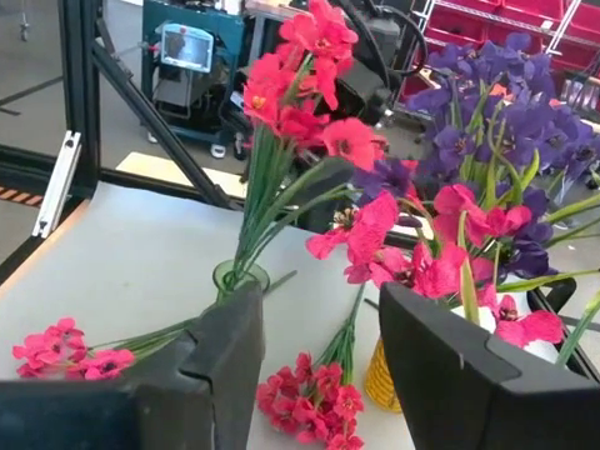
**Question:** Does the camera see pixel (36, 335) from a shorter distance than pixel (153, 35)?
**Answer:** yes

**Question:** I want to know how far pixel (178, 255) is from the camera. Tell me briefly.
**Answer:** It's 548mm away.

**Question:** From where this photo was taken, how far away is pixel (336, 276)? Tell me briefly.
**Answer:** Roughly 594mm.

**Question:** How do pixel (91, 33) and pixel (564, 34) compare, which is closer to the camera? Tell me briefly.
**Answer:** Pixel (91, 33) is nearer the lens.

**Question:** What's the camera's distance to pixel (234, 31)? Tell me briefly.
**Answer:** Maybe 2319mm.

**Question:** Let me check the distance from pixel (91, 33) to pixel (153, 35). Tell me briefly.
**Answer:** Around 2133mm.

**Question:** Work out how far pixel (234, 31) is from pixel (336, 276). Tell me briefly.
**Answer:** Roughly 2140mm.

